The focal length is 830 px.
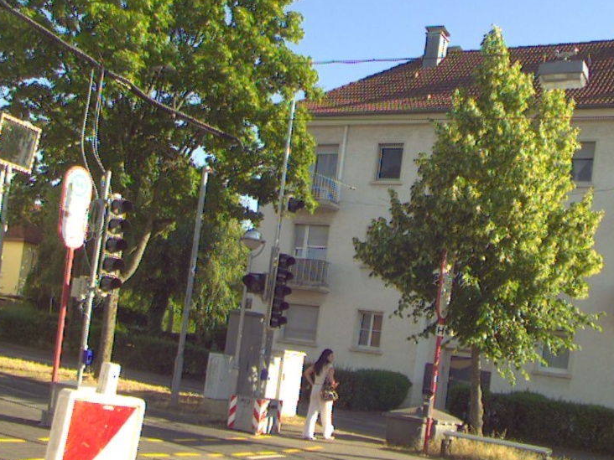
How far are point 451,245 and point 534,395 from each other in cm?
1057

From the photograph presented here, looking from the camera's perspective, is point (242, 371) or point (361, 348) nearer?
point (242, 371)

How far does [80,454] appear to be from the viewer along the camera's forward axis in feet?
31.8

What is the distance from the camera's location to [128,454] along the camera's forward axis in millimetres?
10141

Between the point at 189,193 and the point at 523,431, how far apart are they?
10.9m

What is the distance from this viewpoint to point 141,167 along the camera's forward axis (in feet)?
67.3

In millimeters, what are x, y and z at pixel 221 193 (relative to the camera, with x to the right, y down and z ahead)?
(-2015, -809, 19531)

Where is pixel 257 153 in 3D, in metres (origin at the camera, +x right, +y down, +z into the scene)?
(-1.22, -1.76, 20.52)

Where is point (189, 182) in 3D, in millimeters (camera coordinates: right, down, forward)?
(-2649, -1009, 18935)

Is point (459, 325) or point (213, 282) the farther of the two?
point (213, 282)

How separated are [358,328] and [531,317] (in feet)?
48.7

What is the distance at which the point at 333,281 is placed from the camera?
98.5ft

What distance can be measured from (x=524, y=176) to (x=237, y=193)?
29.4 feet

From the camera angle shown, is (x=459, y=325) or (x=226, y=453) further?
(x=459, y=325)

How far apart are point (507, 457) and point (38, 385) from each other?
10316 millimetres

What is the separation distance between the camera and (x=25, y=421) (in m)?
12.0

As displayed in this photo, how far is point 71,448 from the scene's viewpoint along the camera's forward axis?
10046 mm

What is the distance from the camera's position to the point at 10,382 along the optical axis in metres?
18.1

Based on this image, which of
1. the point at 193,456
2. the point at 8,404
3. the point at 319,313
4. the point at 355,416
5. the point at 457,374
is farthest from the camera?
the point at 319,313

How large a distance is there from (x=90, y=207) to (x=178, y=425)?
4.48 metres

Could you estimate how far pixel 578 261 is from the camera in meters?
15.3

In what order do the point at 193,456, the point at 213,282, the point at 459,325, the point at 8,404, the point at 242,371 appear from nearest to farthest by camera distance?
1. the point at 193,456
2. the point at 8,404
3. the point at 459,325
4. the point at 242,371
5. the point at 213,282

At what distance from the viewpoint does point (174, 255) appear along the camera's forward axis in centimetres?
3984
